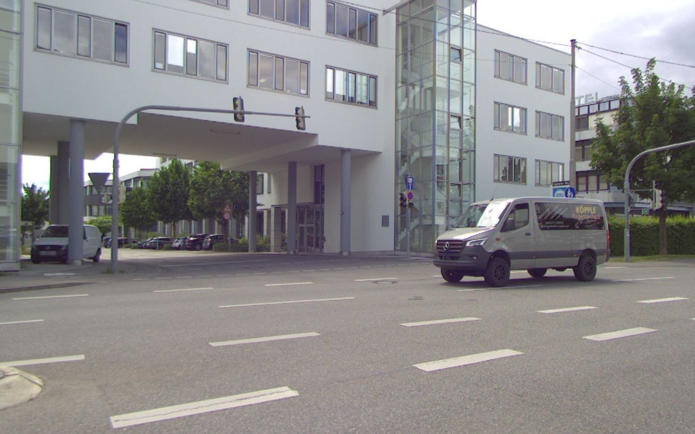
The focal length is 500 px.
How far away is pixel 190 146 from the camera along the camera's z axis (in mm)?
35591

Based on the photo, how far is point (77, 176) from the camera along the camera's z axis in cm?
2158

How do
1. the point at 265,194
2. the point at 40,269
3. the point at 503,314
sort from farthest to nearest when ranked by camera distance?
the point at 265,194, the point at 40,269, the point at 503,314

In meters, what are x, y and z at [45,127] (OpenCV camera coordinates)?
(-15.50, -4.45, 24.94)

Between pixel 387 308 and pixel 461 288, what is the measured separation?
11.7ft

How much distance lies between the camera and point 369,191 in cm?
3158

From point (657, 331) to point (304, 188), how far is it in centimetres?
3196

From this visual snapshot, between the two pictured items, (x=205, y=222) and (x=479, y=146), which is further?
(x=205, y=222)

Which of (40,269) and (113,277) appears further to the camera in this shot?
(40,269)

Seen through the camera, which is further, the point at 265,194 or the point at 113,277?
the point at 265,194

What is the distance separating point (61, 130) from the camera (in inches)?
1021

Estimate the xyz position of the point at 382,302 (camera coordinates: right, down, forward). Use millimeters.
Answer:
(640, 1523, 9276)

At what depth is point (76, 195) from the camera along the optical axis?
21564 mm

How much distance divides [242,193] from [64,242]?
76.6 feet

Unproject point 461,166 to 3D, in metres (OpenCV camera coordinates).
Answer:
(7.83, -3.37, 35.05)

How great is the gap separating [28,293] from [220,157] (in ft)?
100

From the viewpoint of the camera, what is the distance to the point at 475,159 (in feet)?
117

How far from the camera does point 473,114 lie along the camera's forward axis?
3569cm

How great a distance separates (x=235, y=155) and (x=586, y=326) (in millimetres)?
32969

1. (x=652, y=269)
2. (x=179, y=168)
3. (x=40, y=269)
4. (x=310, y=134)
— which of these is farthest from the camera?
(x=179, y=168)

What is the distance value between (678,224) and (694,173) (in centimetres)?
810

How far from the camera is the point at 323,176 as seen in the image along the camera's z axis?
3603 cm

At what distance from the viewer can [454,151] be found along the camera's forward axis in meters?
29.0
